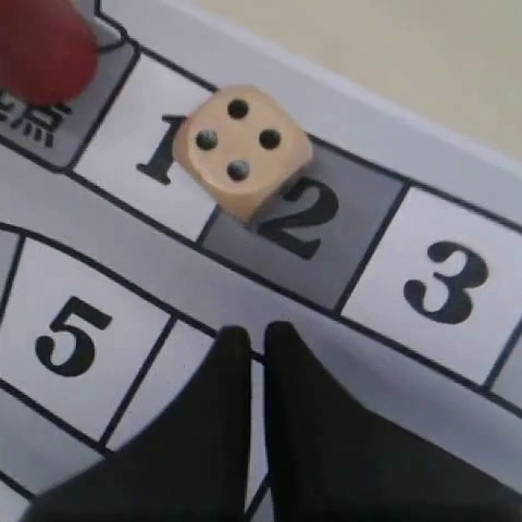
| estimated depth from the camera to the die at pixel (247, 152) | 0.136 m |
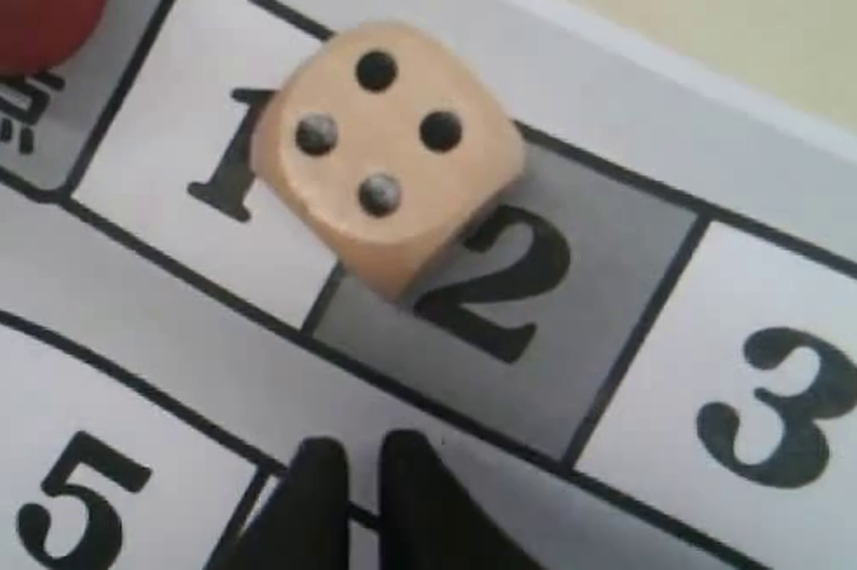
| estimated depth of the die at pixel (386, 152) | 0.112 m |
